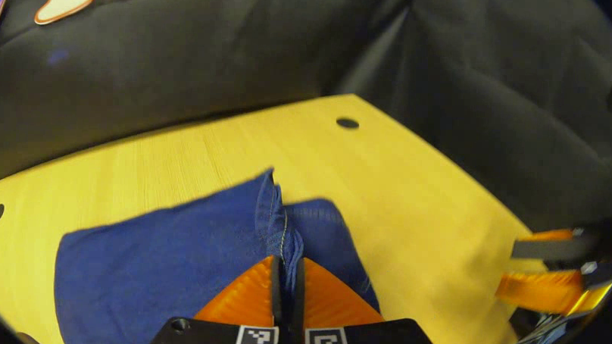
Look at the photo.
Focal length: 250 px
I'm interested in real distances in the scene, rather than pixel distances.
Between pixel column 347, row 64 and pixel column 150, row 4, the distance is 48.4 cm.
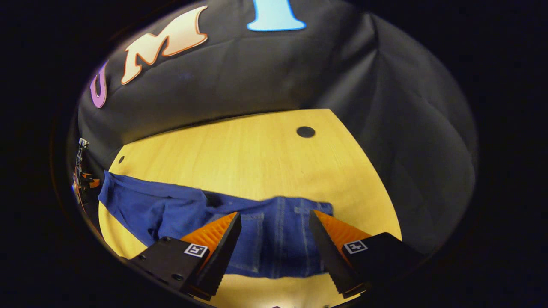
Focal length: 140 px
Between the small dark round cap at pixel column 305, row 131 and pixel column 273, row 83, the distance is 20.4 cm.
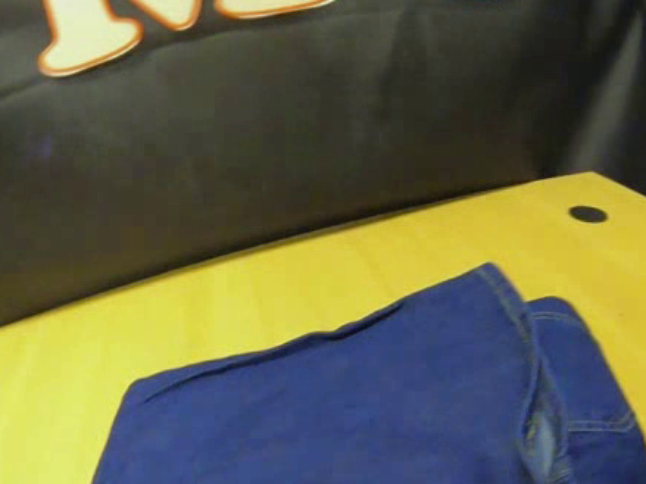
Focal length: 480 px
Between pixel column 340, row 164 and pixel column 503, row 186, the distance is 25.5 cm.
